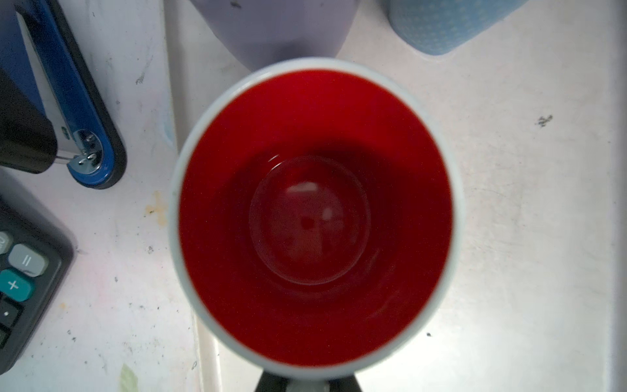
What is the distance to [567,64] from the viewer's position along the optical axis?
0.420ft

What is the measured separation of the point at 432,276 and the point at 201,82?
16.9cm

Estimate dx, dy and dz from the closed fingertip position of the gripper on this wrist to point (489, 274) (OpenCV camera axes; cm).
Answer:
(11.8, -1.5, 4.6)

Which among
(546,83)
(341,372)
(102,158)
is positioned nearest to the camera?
(341,372)

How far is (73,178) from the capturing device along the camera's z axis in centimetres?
15.9

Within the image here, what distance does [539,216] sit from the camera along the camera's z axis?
0.441 feet

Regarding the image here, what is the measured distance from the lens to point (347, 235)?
13.5 centimetres

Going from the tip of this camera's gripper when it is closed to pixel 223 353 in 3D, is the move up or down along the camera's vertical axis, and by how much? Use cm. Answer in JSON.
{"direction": "down", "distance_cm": 4.4}

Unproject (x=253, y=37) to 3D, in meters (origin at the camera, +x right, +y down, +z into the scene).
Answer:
(-0.021, -0.068, 0.091)

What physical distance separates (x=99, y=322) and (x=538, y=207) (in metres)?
0.318

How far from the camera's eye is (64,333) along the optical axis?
0.177 meters

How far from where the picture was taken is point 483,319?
14.2 centimetres

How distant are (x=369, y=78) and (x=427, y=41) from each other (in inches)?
3.69

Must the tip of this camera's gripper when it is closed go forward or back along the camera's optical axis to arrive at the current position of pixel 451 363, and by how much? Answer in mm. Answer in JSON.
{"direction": "forward", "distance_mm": 52}

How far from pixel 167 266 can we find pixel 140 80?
0.126 meters

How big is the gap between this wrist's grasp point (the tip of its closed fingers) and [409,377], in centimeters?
10.5

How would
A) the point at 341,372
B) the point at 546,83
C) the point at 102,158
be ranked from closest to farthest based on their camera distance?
the point at 341,372 → the point at 546,83 → the point at 102,158

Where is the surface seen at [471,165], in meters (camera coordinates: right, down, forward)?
(0.103, -0.028, 0.136)

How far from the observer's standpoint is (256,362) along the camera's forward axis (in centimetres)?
6.2

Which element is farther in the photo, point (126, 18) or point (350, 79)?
point (126, 18)

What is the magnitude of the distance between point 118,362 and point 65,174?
0.142m

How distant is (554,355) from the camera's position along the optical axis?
139mm

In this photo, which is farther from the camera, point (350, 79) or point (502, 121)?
point (502, 121)

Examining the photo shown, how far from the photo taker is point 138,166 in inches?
6.32

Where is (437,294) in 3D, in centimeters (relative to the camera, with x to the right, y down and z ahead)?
(3.7, 2.1, 6.1)

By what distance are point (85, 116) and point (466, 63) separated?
9.86 inches

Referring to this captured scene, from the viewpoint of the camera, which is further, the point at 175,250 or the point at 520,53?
the point at 520,53
